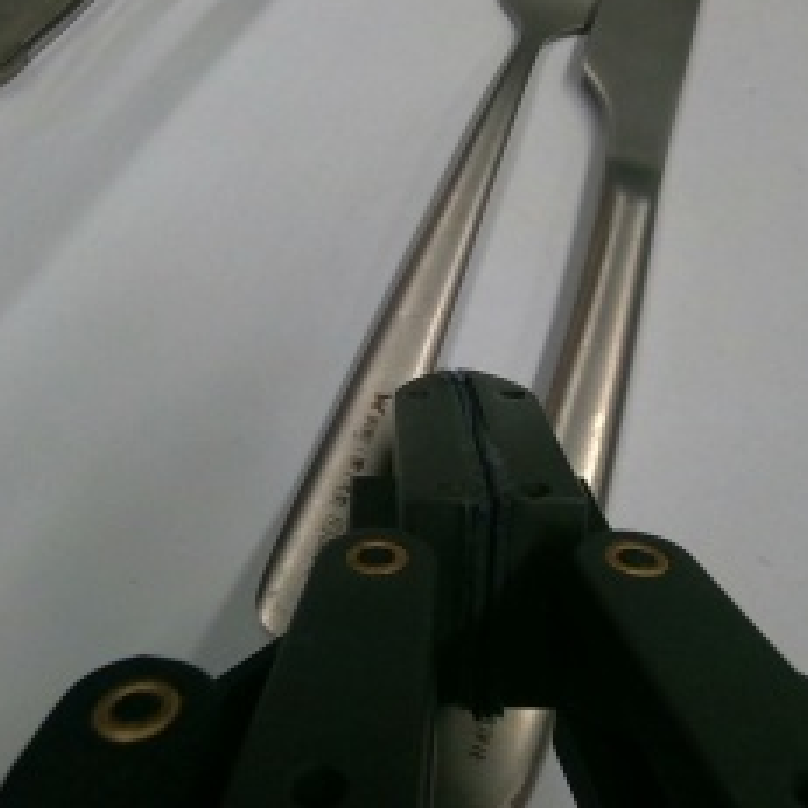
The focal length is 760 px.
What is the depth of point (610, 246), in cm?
13.9
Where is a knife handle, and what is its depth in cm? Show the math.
Pixel: (589, 379)
Opposite edges: (568, 325), (633, 338)
Size in pixels = sqrt((633 - 568)^2 + (338 - 325)^2) = 66 px
True size ≈ 1.2 cm
Depth = focal length * true size / size in pixels = 760 * 1.2 / 66 = 13.8 cm
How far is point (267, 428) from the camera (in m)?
0.120
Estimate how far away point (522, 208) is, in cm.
14.3
